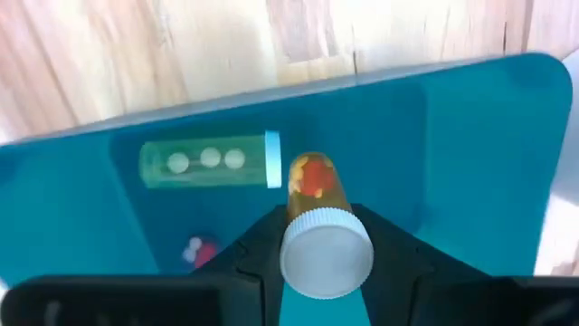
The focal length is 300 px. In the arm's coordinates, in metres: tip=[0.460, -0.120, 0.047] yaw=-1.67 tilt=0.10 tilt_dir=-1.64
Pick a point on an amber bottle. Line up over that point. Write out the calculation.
Amber bottle: at (314, 182)
Spot straight below the gripper: (320, 214)
Offset right in the picture ≈ -0.005 m
Offset up in the picture ≈ 0.017 m
Picture right, in the arm's axes = (cos(yaw), sin(yaw)) = (cos(-1.67), sin(-1.67)) = (-0.099, -0.995)
Picture up, in the arm's axes = (-sin(yaw), cos(yaw)) = (0.995, -0.099)
Move = offset right × picture right + offset up × picture up = -0.005 × (-0.099, -0.995) + 0.017 × (0.995, -0.099) = (0.017, 0.003) m
Target = tip + move = (0.460, -0.120) + (0.017, 0.003) = (0.477, -0.117) m
Length of the move = √(0.017² + 0.003²) = 0.017 m
Lined up before moving (within 0.02 m)? 0.017 < 0.02, so yes
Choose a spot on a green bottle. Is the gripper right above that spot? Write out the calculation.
Green bottle: at (211, 161)
Spot straight below the gripper: (320, 214)
Offset right in the picture ≈ -0.046 m
Offset up in the picture ≈ 0.007 m
Picture right, in the arm's axes = (cos(yaw), sin(yaw)) = (cos(-1.67), sin(-1.67)) = (-0.099, -0.995)
Picture up, in the arm's axes = (-sin(yaw), cos(yaw)) = (0.995, -0.099)
Move = offset right × picture right + offset up × picture up = -0.046 × (-0.099, -0.995) + 0.007 × (0.995, -0.099) = (0.012, 0.045) m
Target = tip + move = (0.460, -0.120) + (0.012, 0.045) = (0.472, -0.075) m
Length of the move = √(0.012² + 0.045²) = 0.047 m
Lined up (within 0.02 m)? 0.047 ≥ 0.02, so no
